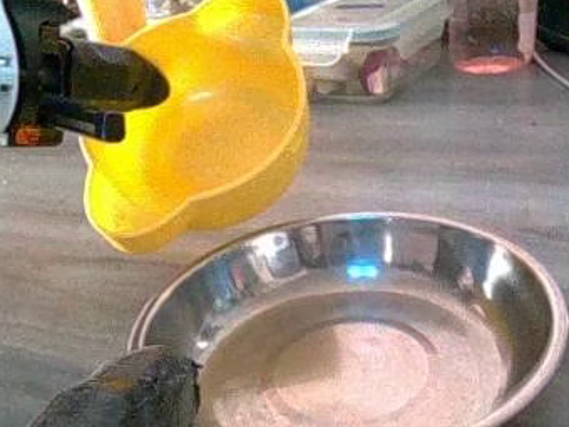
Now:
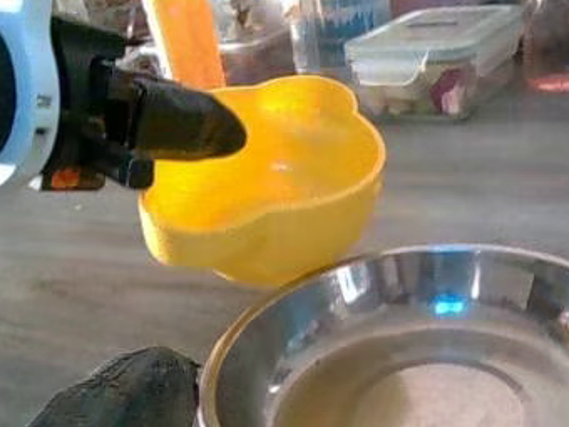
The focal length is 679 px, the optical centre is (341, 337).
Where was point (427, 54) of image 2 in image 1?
[351, 35]
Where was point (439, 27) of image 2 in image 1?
[365, 9]
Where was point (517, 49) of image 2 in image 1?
[443, 32]
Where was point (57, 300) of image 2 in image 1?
out of view
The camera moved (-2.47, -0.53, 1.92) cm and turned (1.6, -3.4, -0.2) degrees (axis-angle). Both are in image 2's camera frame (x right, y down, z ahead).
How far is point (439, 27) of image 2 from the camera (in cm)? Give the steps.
Match in image 1: (365, 9)
Lens distortion: small
Without the rotation = (365, 9) rotated by (-1.6, 3.4, 0.2) degrees = (406, 31)
Shift in x = 406 − 439 = -33 px
Pixels from centre = 406 − 341 = 65 px
Depth = (focal length × move right − pixels from centre × move ahead) / shift = (679 × (-2.47) − 65 × 1.92) / (-33) = (-1677.13 − 124.8) / (-33) = -1801.93 / (-33) = 54.6 cm
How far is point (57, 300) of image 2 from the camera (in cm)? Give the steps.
Match in image 1: out of view, so can't triangulate
Estimated depth ≈ 37.7 cm
